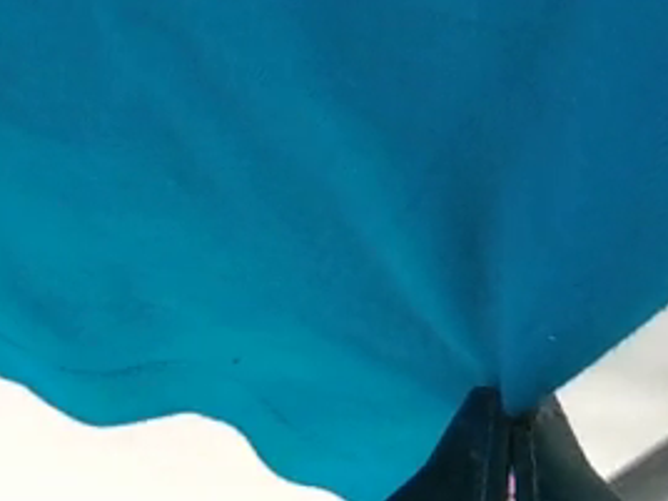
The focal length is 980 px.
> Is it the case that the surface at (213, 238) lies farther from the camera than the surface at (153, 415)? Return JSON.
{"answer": false}
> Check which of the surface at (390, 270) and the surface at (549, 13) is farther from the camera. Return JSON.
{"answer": "surface at (390, 270)"}
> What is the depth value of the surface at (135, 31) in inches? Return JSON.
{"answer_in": 5.0}
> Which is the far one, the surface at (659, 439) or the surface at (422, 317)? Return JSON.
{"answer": "surface at (659, 439)"}
